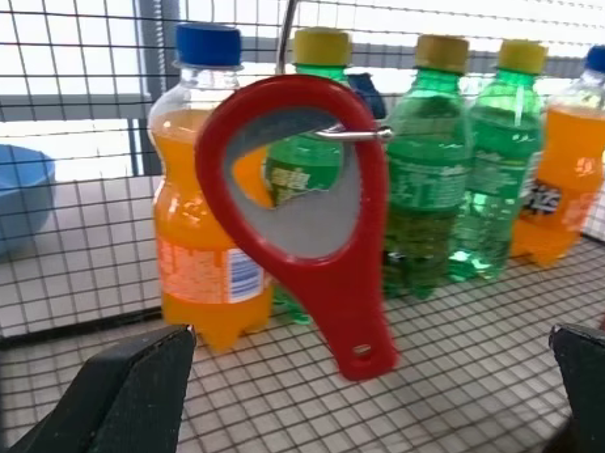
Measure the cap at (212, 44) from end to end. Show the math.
Real size ~ 2.7 cm
Opposite edges: (177, 44), (240, 44)
Size in the image = 240 - 177 = 63 px
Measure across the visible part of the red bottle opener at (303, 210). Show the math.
Real size ~ 9.3 cm
Opposite edges: (265, 80), (353, 380)
Size in the image = sqrt((353 - 265)**2 + (380 - 80)**2) = 313 px
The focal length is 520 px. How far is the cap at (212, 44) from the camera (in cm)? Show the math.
Distance = focal length * real size / size in the image = 520 * 2.7 / 63 = 22.3 cm
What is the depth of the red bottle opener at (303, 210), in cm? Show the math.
Distance = focal length * real size / size in the image = 520 * 9.3 / 313 = 15.5 cm
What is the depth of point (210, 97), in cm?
22.8
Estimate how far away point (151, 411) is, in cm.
7.9
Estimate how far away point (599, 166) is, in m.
0.380
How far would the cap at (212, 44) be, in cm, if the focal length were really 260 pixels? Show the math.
Distance = focal length * real size / size in the image = 260 * 2.7 / 63 = 11.1 cm
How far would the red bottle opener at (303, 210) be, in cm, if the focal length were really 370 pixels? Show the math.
Distance = focal length * real size / size in the image = 370 * 9.3 / 313 = 11.0 cm
